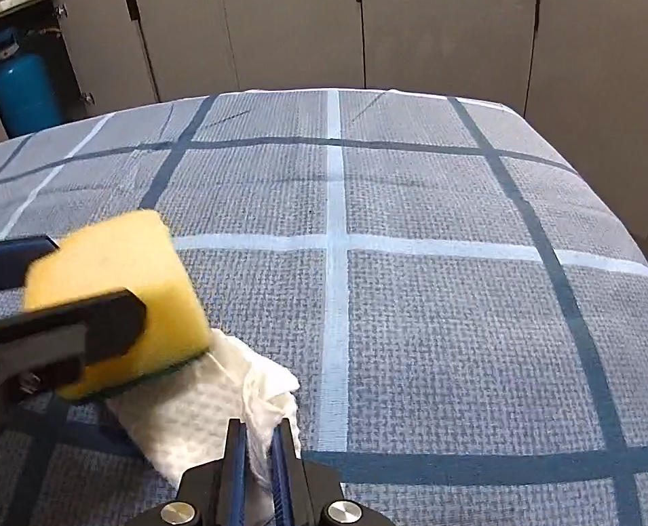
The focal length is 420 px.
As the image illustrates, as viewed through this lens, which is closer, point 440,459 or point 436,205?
point 440,459

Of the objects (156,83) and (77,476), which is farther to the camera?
(156,83)

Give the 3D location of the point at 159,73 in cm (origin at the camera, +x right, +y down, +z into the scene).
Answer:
(-56.0, -71.8, 134.3)

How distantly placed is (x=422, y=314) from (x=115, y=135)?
282mm

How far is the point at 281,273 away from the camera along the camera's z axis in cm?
18.0

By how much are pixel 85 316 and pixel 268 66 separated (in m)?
1.238

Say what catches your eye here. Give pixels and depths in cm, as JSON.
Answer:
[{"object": "sponge", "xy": [117, 278], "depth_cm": 10.9}, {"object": "crumpled white paper towel", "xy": [212, 407], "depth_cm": 11.4}, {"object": "blue gas cylinder", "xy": [25, 82], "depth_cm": 132.4}]

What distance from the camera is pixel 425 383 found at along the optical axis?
5.42 inches

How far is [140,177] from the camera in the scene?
0.247 meters

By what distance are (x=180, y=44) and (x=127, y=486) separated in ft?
4.724

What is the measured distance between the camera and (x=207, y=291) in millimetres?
173

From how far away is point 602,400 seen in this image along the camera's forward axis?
127 millimetres

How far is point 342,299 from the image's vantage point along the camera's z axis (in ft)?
0.552

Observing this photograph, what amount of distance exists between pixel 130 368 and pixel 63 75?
1.989m

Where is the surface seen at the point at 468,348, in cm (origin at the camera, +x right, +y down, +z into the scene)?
(5.5, 3.0, 14.8)

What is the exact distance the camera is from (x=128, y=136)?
0.978 ft

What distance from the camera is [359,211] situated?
0.211 m

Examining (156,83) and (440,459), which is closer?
(440,459)
